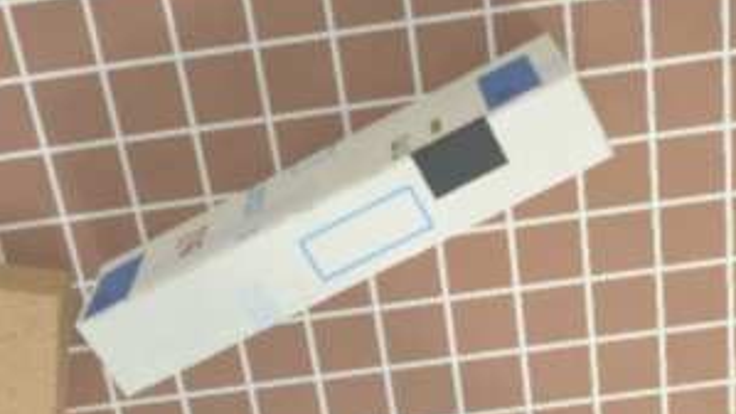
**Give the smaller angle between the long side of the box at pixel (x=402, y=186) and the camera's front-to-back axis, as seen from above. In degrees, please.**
63

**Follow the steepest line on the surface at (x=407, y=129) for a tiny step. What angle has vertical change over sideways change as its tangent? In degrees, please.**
90

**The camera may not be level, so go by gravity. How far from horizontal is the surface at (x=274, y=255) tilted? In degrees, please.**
0

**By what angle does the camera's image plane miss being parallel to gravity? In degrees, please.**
67

